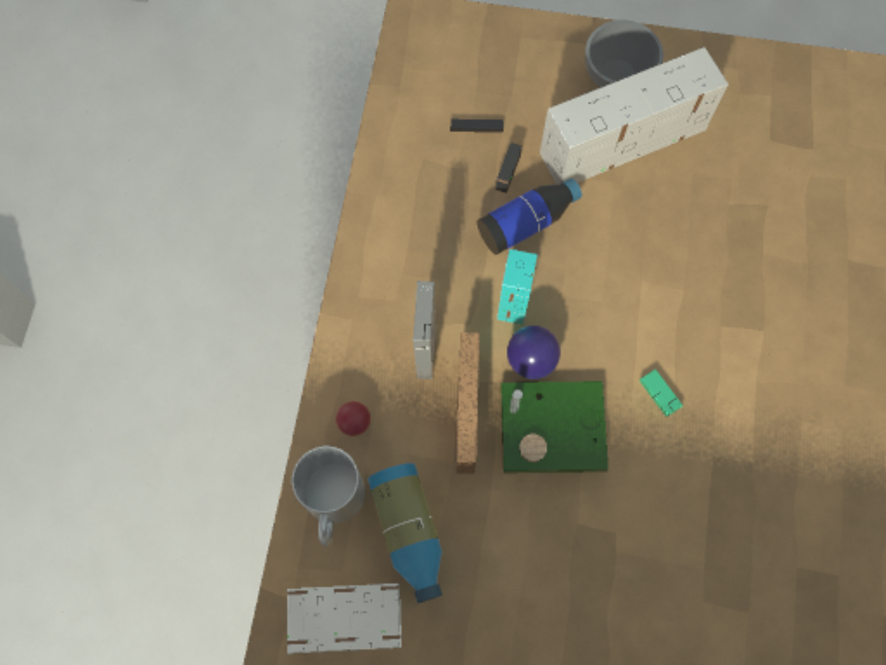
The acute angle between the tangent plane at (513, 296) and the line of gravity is 0 deg.
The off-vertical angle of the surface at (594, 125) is 89 deg.
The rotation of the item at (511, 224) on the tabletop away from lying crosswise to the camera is 31 deg.
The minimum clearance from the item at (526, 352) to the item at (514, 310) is 1.6 cm.
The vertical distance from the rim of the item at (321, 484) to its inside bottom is 8.9 cm.
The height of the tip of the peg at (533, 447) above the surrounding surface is 1.0 cm.
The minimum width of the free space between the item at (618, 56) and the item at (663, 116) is 1.6 cm.
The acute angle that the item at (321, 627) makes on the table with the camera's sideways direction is 3 deg.
